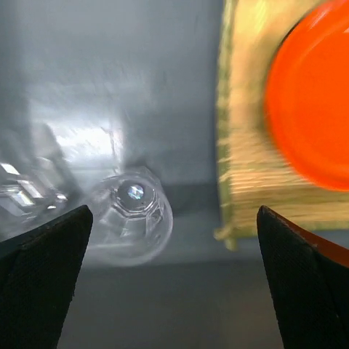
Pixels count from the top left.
The lateral shift required before the jaws line up with the plate located at column 344, row 95 is 0.140 m to the right.
Measured along the approach axis, the fingertips are short of the plate located at column 344, row 95 by 0.125 m.
